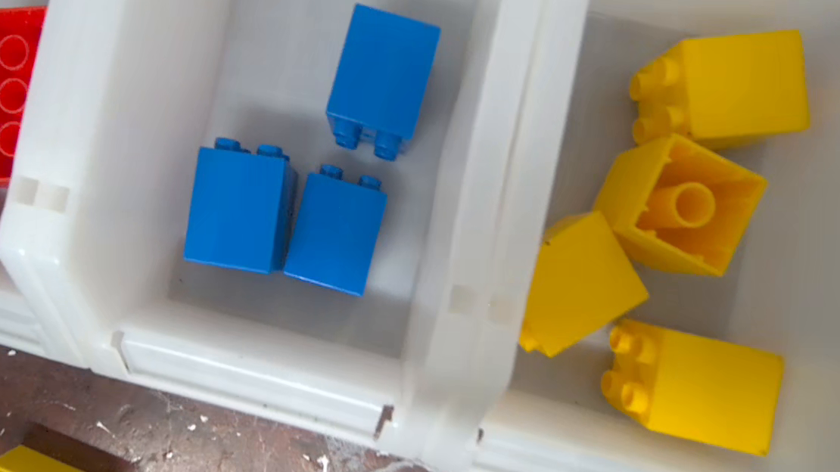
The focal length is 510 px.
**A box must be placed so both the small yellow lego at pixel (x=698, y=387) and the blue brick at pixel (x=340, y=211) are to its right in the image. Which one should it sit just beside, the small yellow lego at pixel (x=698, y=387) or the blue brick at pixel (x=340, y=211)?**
The blue brick

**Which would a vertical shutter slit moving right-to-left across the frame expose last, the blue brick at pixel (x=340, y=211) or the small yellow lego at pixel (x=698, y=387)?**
The blue brick

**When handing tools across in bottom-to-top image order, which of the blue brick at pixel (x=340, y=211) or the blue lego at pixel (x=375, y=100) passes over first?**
The blue brick

